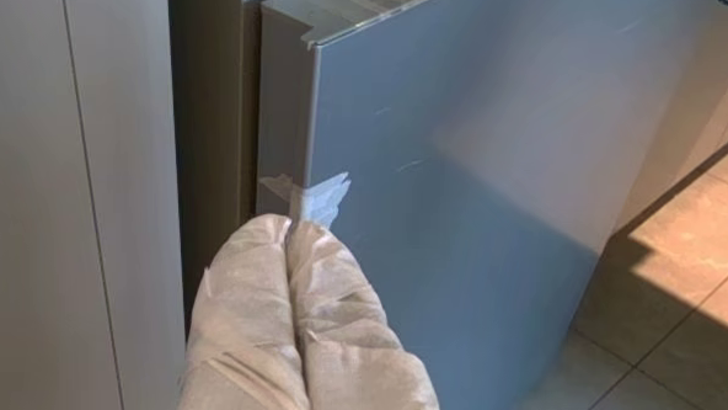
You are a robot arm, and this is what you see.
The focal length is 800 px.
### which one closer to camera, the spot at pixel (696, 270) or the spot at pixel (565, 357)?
The spot at pixel (565, 357)

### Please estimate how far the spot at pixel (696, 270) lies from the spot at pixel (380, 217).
Around 1107 mm

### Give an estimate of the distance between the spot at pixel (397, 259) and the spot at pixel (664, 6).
Around 357 mm

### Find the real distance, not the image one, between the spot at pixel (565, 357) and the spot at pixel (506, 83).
Around 801 mm

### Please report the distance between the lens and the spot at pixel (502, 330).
Around 950 mm

